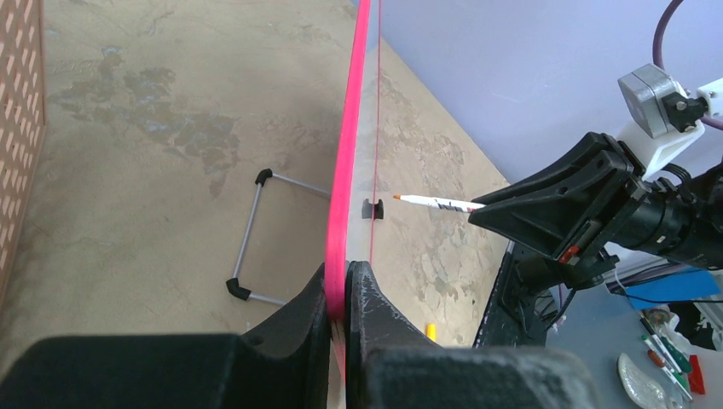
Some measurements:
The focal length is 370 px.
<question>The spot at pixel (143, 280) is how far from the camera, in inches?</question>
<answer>I'd say 12.0 in.</answer>
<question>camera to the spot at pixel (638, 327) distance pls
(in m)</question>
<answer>Approximately 0.844 m.</answer>
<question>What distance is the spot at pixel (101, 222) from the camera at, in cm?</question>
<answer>That's 30.7 cm.</answer>
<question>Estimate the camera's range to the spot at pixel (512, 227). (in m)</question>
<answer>About 0.330 m from the camera.</answer>
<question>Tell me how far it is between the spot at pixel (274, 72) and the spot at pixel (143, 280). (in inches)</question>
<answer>Around 13.6 in.</answer>
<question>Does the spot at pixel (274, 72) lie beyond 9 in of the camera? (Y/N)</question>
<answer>Y</answer>
